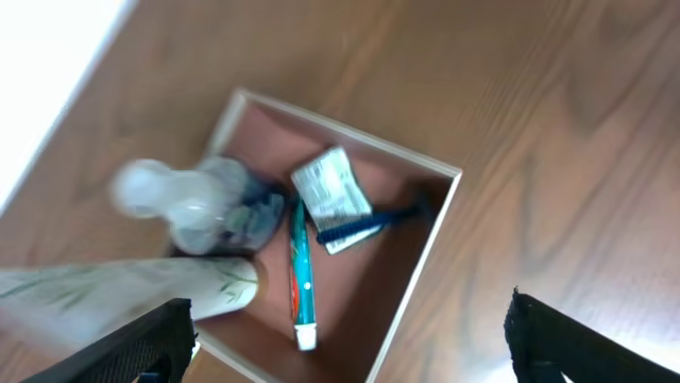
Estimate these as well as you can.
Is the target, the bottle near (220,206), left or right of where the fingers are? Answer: left
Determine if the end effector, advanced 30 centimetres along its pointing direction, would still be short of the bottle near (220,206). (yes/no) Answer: No.
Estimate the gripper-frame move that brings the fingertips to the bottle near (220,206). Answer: 8.7 centimetres to the left, 4.6 centimetres down, 14.6 centimetres forward.
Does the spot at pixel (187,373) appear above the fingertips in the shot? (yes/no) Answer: No.
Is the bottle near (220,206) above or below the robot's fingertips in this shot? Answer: Above.
